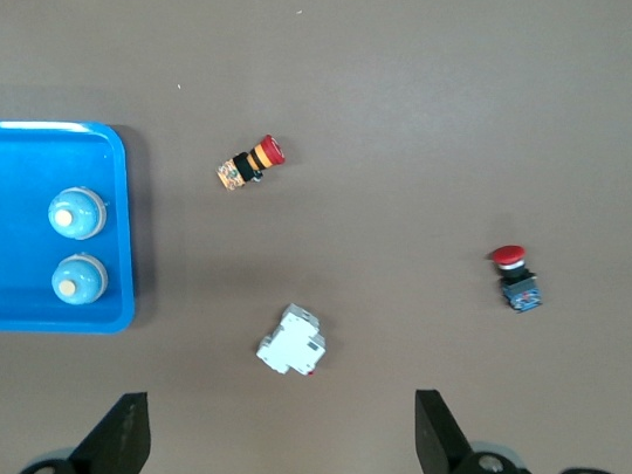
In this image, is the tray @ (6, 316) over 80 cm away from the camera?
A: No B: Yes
A

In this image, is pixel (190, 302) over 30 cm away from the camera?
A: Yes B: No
A

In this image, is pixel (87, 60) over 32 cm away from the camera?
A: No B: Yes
B

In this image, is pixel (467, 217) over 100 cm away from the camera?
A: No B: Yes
A

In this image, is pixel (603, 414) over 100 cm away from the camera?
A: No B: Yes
A

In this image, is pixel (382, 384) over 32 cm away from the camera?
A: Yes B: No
A

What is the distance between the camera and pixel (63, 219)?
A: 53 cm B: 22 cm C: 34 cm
A

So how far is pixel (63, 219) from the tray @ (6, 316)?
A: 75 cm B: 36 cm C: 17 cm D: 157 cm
C

